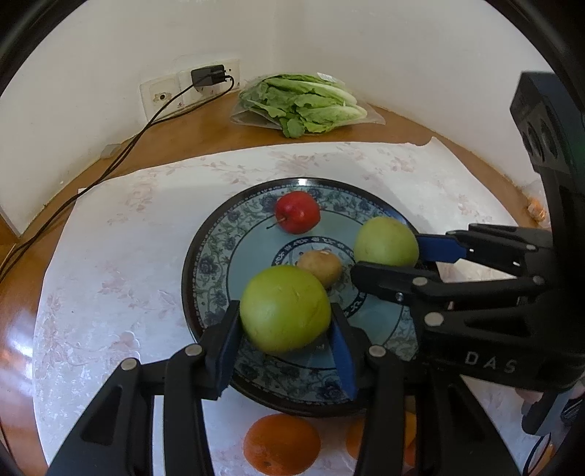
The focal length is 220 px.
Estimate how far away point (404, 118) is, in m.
0.418
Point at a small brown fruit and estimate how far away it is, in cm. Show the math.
Location: (320, 267)
Edges: (305, 252), (339, 278)
Apparent span = √((339 - 305)² + (278 - 252)²) = 43 px
Actual span ≈ 2.6 cm
Distance from the camera = focal length · actual span / apparent span = 220 · 2.6 / 43 = 13.3 cm
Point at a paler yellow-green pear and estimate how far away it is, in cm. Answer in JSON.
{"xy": [386, 242], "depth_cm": 11.9}
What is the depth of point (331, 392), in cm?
9.8
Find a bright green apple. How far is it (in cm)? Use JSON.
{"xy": [285, 308], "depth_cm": 9.2}
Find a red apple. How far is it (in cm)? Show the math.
Location: (297, 211)
Edges: (276, 220), (317, 204)
Apparent span = √((317 - 276)² + (220 - 204)²) = 44 px
Actual span ≈ 3.1 cm
Distance from the camera = focal length · actual span / apparent span = 220 · 3.1 / 44 = 15.5 cm
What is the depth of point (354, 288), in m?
0.144
